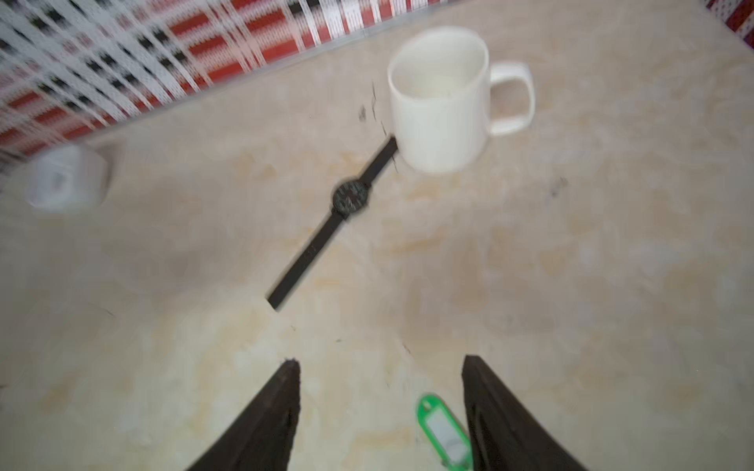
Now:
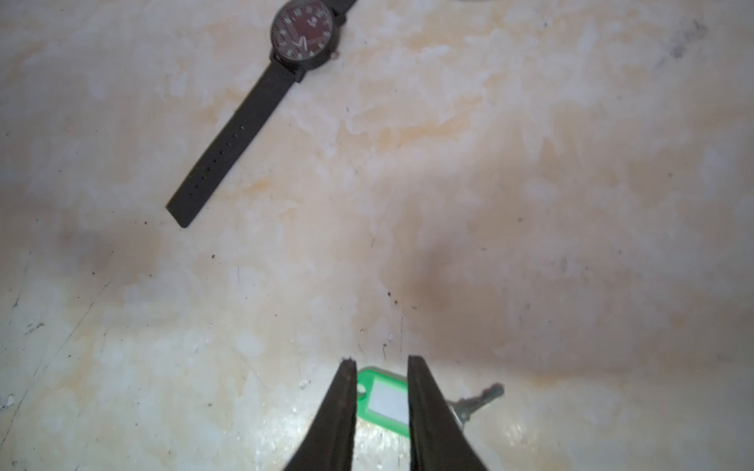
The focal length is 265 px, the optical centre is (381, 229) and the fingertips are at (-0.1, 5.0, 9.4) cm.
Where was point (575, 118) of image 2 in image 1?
[503, 231]
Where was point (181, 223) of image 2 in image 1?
[275, 308]
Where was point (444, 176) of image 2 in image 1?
[432, 268]
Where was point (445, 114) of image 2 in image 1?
[430, 234]
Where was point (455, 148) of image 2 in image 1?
[437, 251]
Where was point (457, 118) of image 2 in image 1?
[436, 236]
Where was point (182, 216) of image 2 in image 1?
[276, 303]
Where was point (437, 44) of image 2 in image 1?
[423, 197]
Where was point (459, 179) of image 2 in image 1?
[442, 269]
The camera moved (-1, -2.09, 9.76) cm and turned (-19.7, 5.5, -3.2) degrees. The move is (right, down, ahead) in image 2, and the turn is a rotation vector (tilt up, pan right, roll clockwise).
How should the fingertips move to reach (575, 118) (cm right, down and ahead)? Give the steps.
In image 1: (503, 231)
Lens distortion: small
Corrected for the turn = (503, 231) rotated by (19.7, -5.5, 3.2) degrees = (481, 145)
Disparity in x = 481 - 575 = -94 px
Pixels from centre = 481 - 381 = 100 px
Depth = (focal length * move right - pixels from centre * move ahead) / disparity = (265 * (-1) - 100 * 9.76) / (-94) = (-265 - 976) / (-94) = -1241 / (-94) = 13.2 cm
Right of the camera: about 9.7 cm
Down from the camera: about -5.2 cm
From the fingertips = (right, down, depth) - fingertips = (9.7, -5.2, 13.2) - (-0.1, 5.0, 9.4) = (9.8, -10.2, 3.8) cm
Between the fingers? no
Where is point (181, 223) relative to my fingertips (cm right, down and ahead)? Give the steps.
In image 1: (275, 308)
Lens distortion: small
Corrected for the turn = (275, 308) rotated by (19.7, -5.5, 3.2) degrees = (247, 209)
Disparity in x = 247 - 181 = 66 px
Pixels from centre = 247 - 381 = -134 px
Depth = (focal length * move right - pixels from centre * move ahead) / disparity = (265 * (-1) - (-134) * 9.76) / 66 = (-265 - (-1307.84)) / 66 = 1042.84 / 66 = 15.8 cm
Right of the camera = (x - centre x) * depth / focal length = (181 - 381) * 15.8 / 265 = -11.9 cm
Down from the camera = (y - centre y) * depth / focal length = (223 - 229) * 15.8 / 265 = -0.4 cm
From the fingertips = (right, down, depth) - fingertips = (-11.9, -0.4, 15.8) - (-0.1, 5.0, 9.4) = (-11.8, -5.4, 6.4) cm
Between the fingers? no
